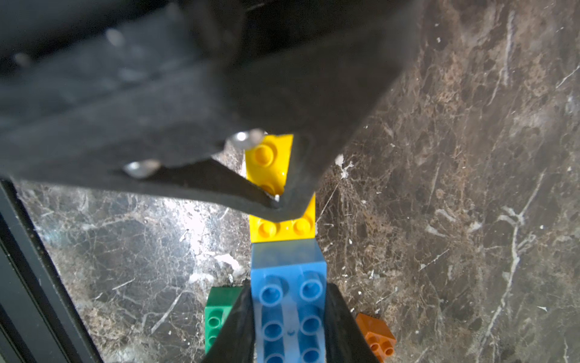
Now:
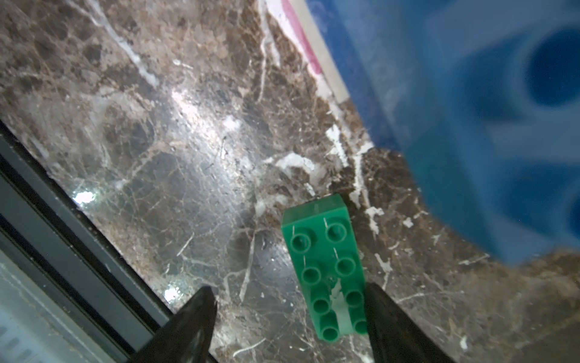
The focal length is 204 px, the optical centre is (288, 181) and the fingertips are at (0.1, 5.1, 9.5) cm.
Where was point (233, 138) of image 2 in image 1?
[193, 232]
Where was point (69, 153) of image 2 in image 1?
[49, 189]
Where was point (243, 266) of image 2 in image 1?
[164, 310]
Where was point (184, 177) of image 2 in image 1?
[145, 241]
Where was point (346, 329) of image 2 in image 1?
out of view
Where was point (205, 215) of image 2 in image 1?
[149, 270]
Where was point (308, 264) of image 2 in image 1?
[213, 334]
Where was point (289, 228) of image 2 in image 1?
[210, 309]
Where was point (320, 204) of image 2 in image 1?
[234, 291]
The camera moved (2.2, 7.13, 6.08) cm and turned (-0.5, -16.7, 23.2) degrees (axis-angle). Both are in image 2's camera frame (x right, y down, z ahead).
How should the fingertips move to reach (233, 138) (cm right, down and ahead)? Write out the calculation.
Match in image 1: (193, 232)
Lens distortion: small
Corrected for the turn = (193, 232) rotated by (0.5, 16.7, -23.2) degrees = (282, 246)
Disparity in y = 246 - 138 = 108 px
Pixels from centre = 246 - 181 = 65 px
Depth = (focal length * move down - pixels from centre * move ahead) / disparity = (204 * 7.13 - 65 * 6.08) / 108 = (1454.52 - 395.2) / 108 = 1059.32 / 108 = 9.8 cm
Right of the camera ~ -2.7 cm
Down from the camera ~ -1.9 cm
Offset = (right, down, depth) - fingertips = (-2.7, -1.9, 9.8) - (0.1, 5.1, 9.5) = (-2.8, -7.0, 0.3) cm
Between the fingers? no
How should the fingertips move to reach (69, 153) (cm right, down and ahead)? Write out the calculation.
Match in image 1: (49, 189)
Lens distortion: small
Corrected for the turn = (49, 189) rotated by (0.5, 16.7, -23.2) degrees = (171, 248)
Disparity in x = 171 - 69 = 102 px
Pixels from centre = 171 - 288 = -117 px
Depth = (focal length * move right - pixels from centre * move ahead) / disparity = (204 * 2.2 - (-117) * 6.08) / 102 = (448.8 - (-711.36)) / 102 = 1160.16 / 102 = 11.4 cm
Right of the camera ~ -12.4 cm
Down from the camera ~ -1.4 cm
Offset = (right, down, depth) - fingertips = (-12.4, -1.4, 11.4) - (0.1, 5.1, 9.5) = (-12.5, -6.5, 1.9) cm
Between the fingers? no
